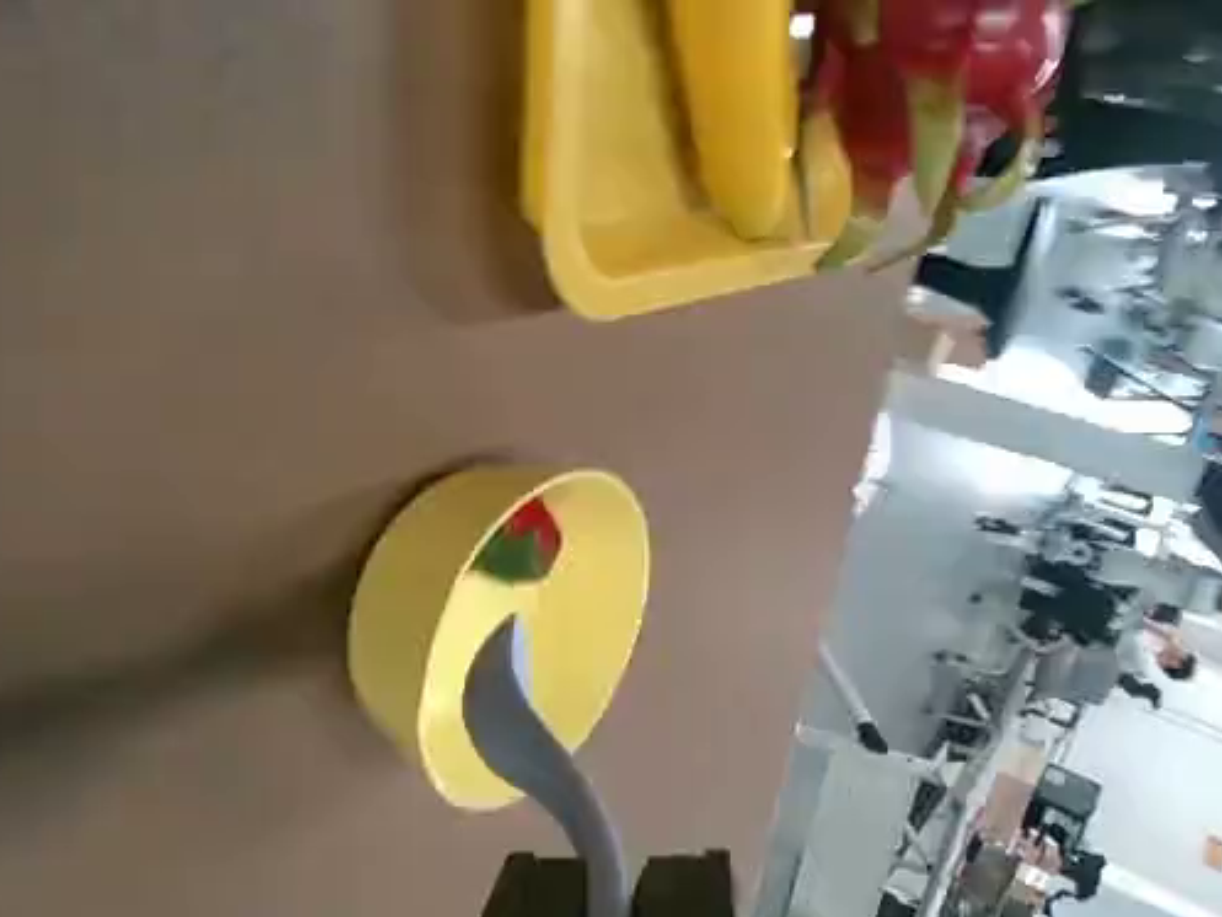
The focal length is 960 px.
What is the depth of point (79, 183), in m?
0.193
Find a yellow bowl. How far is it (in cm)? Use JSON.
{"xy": [421, 615], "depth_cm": 27.0}
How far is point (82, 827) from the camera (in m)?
0.249
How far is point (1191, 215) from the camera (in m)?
4.481
